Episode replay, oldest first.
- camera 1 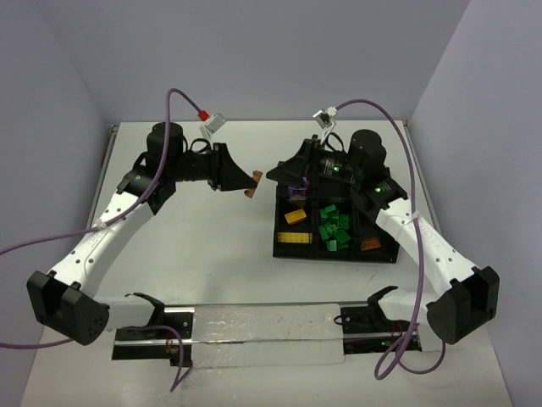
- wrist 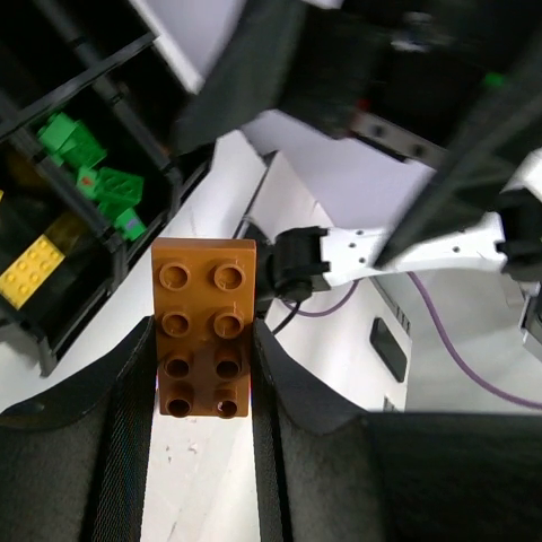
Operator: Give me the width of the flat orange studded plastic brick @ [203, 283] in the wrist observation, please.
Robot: Around 29 mm across.
